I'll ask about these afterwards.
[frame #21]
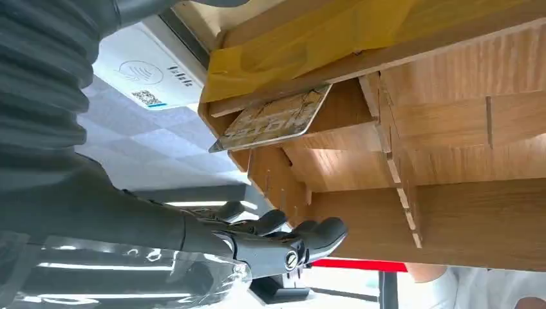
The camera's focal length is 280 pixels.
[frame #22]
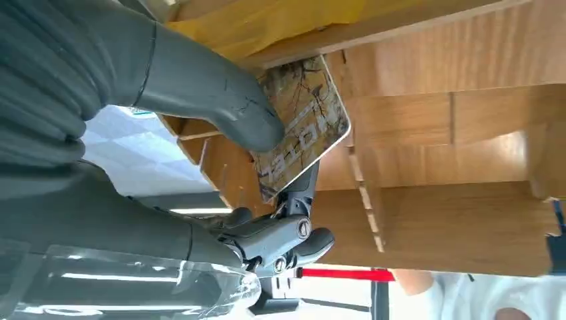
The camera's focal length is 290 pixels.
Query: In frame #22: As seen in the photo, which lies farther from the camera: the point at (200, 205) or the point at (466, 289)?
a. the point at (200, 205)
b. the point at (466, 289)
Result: a
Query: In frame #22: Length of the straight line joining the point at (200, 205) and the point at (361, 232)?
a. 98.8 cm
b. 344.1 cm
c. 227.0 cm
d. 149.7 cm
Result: b
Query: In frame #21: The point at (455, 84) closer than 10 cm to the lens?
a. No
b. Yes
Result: a
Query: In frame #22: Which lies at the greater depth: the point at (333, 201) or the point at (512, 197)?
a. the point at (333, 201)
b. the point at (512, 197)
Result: a
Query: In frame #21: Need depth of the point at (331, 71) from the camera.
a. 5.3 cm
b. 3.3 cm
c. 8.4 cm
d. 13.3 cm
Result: d
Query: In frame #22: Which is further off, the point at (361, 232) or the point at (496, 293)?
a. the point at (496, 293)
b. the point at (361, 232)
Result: a
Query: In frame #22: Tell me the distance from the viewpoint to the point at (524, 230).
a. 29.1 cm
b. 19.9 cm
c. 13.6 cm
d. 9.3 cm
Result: b
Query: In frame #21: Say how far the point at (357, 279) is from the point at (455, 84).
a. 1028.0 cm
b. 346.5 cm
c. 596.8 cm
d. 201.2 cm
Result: b
